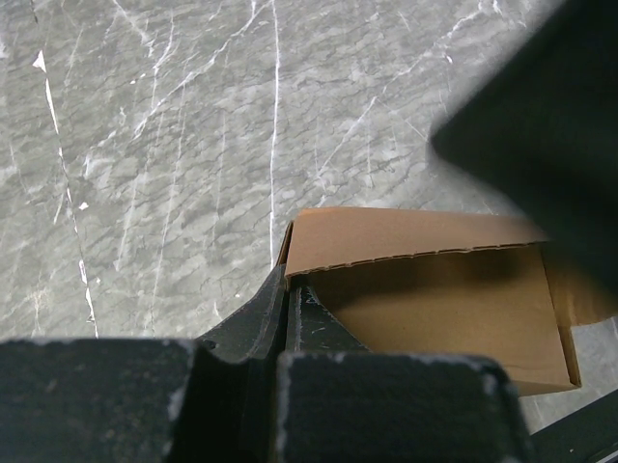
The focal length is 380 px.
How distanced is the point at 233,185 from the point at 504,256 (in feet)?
0.635

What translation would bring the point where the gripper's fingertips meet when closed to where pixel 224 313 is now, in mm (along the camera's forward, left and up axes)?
(98, 49, -34)

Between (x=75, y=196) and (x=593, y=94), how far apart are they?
31.0 cm

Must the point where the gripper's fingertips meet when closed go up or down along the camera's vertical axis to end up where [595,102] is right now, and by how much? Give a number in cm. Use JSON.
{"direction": "up", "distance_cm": 4.2}

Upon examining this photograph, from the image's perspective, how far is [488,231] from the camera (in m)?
0.124

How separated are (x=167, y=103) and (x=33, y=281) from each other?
0.555ft

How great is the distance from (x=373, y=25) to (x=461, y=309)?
0.306m

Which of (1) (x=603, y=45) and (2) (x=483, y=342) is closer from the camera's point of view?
(1) (x=603, y=45)

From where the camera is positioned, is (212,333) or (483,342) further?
(483,342)

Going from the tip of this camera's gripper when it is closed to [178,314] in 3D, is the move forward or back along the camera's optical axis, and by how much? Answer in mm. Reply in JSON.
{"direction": "forward", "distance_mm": 98}

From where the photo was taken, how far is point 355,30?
13.84 inches

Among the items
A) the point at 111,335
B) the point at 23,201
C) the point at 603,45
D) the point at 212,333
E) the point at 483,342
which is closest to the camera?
the point at 603,45

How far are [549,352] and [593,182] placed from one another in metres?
0.094

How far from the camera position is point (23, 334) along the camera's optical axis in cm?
24.1

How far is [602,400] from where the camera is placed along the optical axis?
0.751 ft

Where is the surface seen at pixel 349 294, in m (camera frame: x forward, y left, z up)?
(0.148, -0.016, -0.024)

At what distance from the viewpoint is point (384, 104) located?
0.316 m

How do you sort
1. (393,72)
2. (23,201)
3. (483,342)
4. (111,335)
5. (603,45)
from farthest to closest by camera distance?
(393,72) → (23,201) → (111,335) → (483,342) → (603,45)

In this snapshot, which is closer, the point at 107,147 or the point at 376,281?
the point at 376,281

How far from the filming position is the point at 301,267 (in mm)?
116

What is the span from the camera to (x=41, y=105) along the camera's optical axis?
0.315 m

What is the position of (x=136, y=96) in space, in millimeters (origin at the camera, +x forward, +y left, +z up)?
(318, 145, 116)

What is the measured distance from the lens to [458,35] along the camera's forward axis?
35.0 centimetres

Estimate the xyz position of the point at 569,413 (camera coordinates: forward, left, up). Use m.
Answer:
(0.225, -0.157, -0.108)

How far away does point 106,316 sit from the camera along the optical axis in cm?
24.6

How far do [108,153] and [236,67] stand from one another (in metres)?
0.131

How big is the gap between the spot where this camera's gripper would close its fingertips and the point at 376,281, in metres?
0.033
